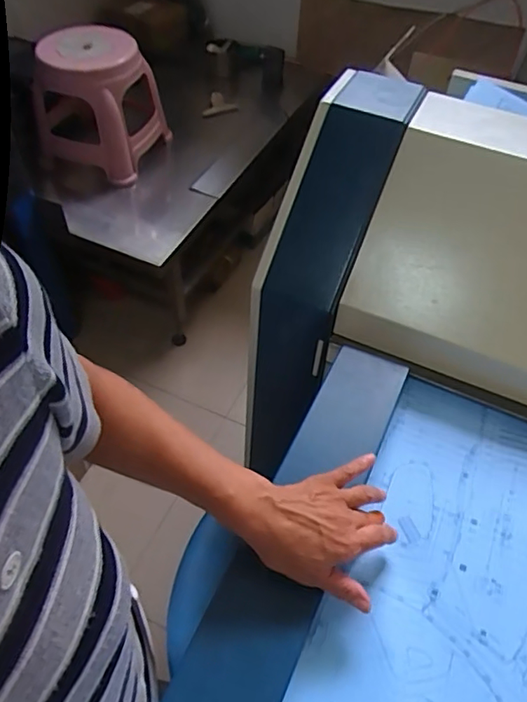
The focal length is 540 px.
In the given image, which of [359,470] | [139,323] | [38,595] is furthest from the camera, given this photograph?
[139,323]

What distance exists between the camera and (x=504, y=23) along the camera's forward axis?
194.8cm

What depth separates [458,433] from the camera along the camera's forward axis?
0.68 meters

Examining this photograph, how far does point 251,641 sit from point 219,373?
4.920 ft

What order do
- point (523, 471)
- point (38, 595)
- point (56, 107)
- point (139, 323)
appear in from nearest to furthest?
point (38, 595) < point (523, 471) < point (56, 107) < point (139, 323)

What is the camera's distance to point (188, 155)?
6.520 ft

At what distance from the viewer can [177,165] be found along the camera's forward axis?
1.90 metres

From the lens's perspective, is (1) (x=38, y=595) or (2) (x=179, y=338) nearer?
(1) (x=38, y=595)

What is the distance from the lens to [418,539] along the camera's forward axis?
0.60 meters

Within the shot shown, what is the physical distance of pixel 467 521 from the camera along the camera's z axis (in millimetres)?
610

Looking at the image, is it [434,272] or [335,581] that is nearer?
[335,581]

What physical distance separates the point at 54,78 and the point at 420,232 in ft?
4.38

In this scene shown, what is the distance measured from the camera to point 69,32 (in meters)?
1.60

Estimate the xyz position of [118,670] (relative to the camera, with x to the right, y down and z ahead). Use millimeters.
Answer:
(-93, 207, 350)

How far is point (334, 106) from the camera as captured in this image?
736 millimetres

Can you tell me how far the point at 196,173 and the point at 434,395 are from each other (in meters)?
1.37

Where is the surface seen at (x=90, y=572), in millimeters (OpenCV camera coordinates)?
(-101, 130, 317)

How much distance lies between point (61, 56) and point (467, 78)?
1.18 meters

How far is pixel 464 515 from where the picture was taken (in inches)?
24.17

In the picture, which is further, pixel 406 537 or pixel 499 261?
pixel 499 261

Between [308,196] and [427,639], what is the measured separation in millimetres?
558

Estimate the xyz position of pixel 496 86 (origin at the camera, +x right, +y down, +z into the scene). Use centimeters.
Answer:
(41.4, -47.0, 96.4)

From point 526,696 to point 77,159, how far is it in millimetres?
1772
